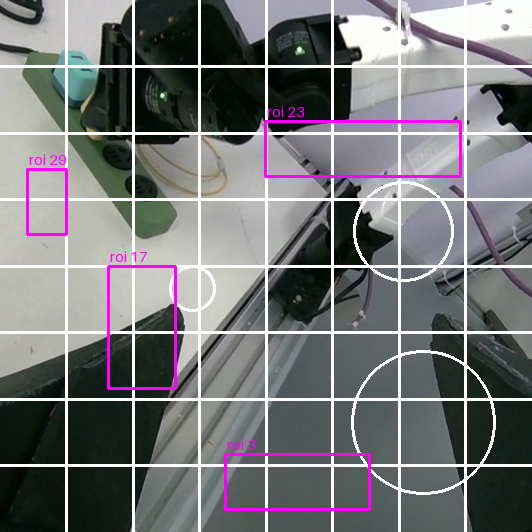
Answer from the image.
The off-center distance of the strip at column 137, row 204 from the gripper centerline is 206 mm to the left.
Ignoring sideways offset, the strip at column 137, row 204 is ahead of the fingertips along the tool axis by 281 mm.
